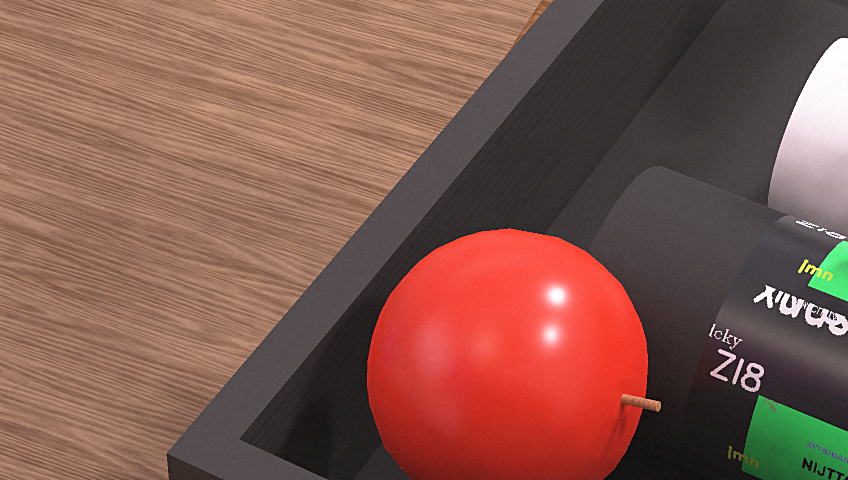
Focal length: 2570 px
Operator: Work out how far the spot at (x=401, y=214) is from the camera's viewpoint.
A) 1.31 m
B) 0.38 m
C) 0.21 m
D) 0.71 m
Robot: D
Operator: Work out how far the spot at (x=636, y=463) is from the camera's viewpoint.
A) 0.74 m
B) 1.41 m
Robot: A
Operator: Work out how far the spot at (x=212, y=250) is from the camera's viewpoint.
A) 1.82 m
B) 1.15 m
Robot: A
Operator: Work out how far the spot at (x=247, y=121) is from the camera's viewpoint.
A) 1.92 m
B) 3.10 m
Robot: A
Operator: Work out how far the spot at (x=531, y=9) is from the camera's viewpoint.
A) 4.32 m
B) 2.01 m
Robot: B
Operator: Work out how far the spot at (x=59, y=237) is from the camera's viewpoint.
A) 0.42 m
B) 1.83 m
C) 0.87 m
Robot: B
